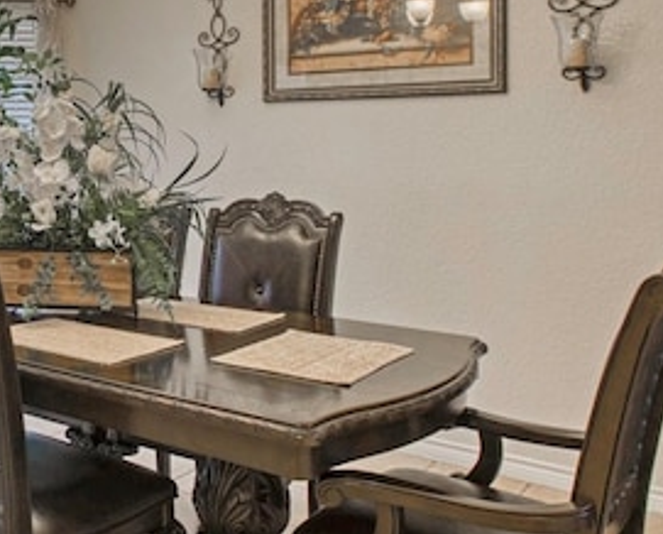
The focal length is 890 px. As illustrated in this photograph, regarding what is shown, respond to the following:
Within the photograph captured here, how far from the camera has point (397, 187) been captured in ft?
12.9

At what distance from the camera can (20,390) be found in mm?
1910

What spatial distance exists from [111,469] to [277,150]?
2.20 m

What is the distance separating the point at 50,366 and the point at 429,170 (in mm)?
2194

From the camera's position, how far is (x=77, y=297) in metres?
2.46

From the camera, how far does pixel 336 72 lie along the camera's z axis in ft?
13.1

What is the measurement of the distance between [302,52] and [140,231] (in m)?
1.83

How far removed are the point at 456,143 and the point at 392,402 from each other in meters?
2.07

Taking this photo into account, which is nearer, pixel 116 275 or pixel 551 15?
pixel 116 275

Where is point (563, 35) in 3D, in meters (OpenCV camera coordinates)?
(0.86, -0.89, 3.52)

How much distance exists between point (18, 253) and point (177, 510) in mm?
1317

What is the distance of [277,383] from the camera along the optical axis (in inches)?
79.4

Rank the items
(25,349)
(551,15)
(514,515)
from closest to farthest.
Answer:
1. (514,515)
2. (25,349)
3. (551,15)

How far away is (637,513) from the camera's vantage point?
2096mm

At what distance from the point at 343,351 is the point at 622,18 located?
6.20 feet

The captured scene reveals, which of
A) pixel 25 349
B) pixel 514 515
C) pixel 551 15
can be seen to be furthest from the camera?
pixel 551 15

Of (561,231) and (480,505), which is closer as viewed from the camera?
(480,505)

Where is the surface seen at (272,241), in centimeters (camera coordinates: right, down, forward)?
(-21, -9, 306)

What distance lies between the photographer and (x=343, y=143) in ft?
13.2

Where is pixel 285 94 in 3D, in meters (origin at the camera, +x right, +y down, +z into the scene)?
(-0.22, -0.80, 4.12)

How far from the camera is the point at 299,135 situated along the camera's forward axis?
4.13 meters

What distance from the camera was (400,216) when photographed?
12.9ft
